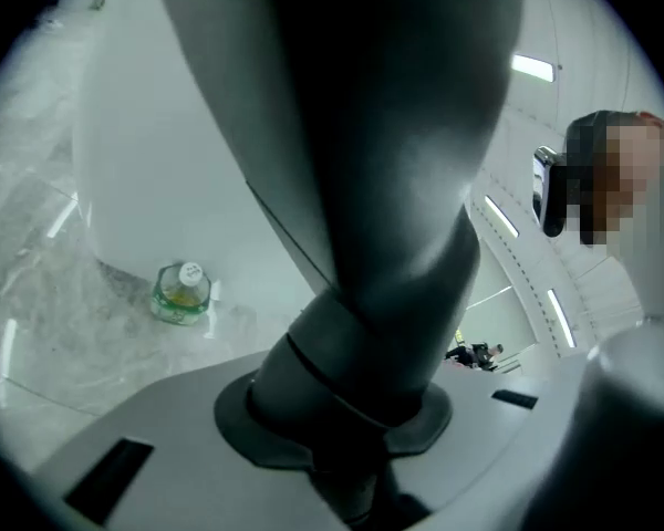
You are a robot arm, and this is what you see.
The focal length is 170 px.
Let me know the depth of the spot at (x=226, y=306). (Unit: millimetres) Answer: ~389 millimetres
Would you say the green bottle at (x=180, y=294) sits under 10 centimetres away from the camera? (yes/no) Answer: no
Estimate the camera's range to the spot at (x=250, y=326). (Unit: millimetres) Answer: ~420 millimetres
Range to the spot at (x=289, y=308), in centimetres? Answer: ~49.0 centimetres
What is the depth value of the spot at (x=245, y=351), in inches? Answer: ~14.8 inches
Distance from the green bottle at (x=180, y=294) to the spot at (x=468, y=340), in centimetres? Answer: ~571.1 centimetres
